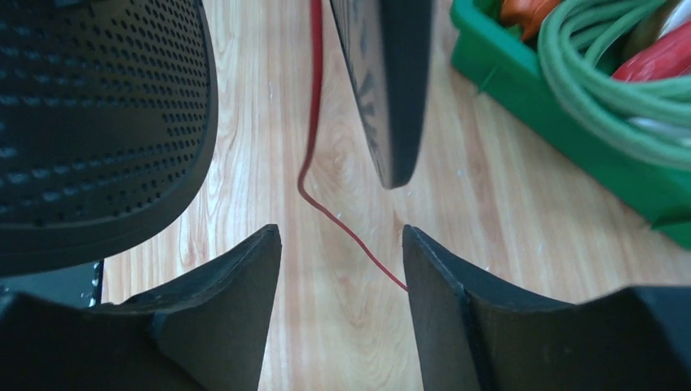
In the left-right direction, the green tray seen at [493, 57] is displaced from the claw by 10 cm to the right.
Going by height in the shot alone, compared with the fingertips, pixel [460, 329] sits lower.
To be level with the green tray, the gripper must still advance 13 cm.
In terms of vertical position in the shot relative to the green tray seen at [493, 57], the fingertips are further down.
